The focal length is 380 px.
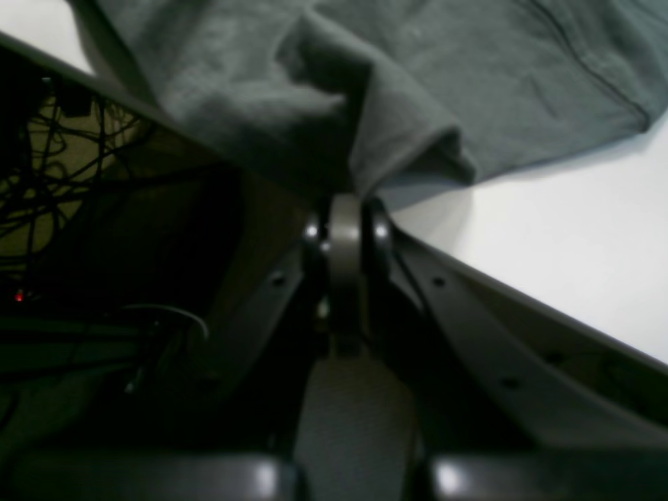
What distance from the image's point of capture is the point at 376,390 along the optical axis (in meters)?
0.916

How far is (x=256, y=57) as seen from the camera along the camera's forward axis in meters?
0.130

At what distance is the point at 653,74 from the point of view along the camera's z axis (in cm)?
16.7

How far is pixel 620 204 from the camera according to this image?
0.534 ft

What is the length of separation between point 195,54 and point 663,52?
0.696ft

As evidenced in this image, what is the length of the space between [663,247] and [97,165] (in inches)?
39.00

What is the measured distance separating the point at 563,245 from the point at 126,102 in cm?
17.1

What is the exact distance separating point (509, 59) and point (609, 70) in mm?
50

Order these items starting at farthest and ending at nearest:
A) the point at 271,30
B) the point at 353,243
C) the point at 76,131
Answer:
1. the point at 76,131
2. the point at 271,30
3. the point at 353,243

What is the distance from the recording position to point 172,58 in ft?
0.428

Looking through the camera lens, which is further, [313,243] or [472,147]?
[472,147]

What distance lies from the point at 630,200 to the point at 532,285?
70mm

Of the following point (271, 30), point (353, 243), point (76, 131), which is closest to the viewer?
point (353, 243)

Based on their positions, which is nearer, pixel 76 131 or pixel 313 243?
pixel 313 243

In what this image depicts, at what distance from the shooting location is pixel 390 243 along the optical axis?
9.5 centimetres

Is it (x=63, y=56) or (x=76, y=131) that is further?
(x=76, y=131)

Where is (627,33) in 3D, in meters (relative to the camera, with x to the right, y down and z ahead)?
(0.134, -0.100, 0.166)

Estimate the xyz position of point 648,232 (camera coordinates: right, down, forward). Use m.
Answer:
(0.142, -0.008, 0.164)

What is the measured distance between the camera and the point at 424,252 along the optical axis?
0.303 ft

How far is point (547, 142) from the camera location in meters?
0.153

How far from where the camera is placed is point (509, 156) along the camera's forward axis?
0.148 m

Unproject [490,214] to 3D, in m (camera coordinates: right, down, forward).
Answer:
(0.061, -0.014, 0.146)

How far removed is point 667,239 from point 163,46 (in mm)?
221
